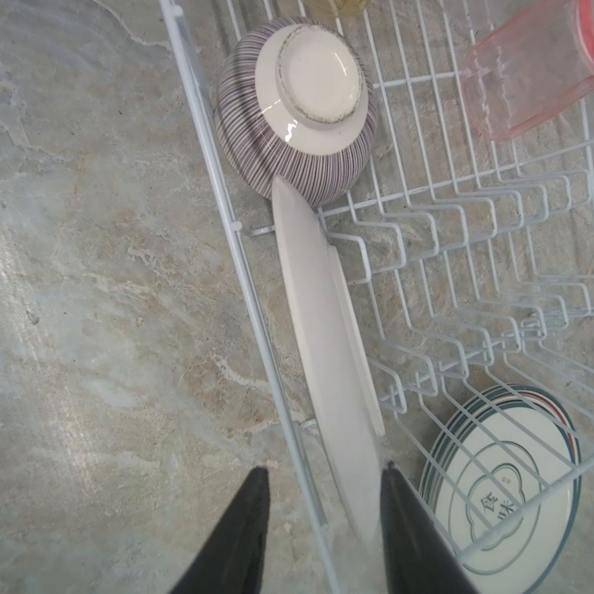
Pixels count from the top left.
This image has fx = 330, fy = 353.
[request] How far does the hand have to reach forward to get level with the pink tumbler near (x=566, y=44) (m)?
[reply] 0.202 m
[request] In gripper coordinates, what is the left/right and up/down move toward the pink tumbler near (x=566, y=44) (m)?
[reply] Right by 0.162 m / up by 0.129 m
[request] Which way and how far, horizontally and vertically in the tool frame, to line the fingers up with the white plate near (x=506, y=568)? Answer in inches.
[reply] Right by 7.2 in / down by 11.1 in
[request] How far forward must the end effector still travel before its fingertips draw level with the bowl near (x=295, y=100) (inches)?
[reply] 5.7 in
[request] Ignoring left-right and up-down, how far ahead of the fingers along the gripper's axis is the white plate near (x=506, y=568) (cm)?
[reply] 11.7 cm
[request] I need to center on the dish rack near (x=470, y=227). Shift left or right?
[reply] Right
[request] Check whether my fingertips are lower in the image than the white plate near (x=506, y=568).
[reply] No
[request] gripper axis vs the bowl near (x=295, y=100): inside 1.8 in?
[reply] No
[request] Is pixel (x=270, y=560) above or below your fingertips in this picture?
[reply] Below
